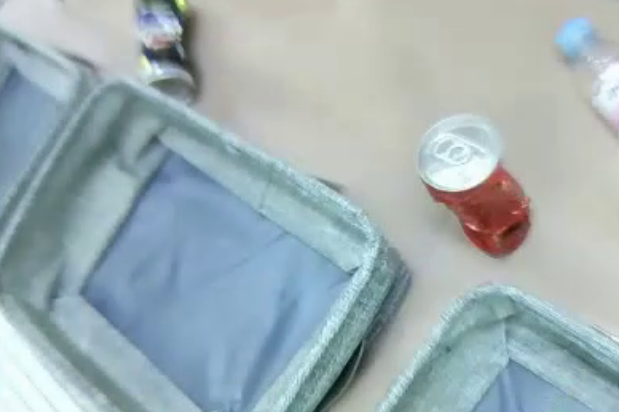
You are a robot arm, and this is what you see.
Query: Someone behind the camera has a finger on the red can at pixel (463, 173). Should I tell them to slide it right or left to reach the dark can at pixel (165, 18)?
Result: left
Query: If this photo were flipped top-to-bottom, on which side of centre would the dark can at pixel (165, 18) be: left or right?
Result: left
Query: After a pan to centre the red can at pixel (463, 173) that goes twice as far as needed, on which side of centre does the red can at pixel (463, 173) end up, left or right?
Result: left
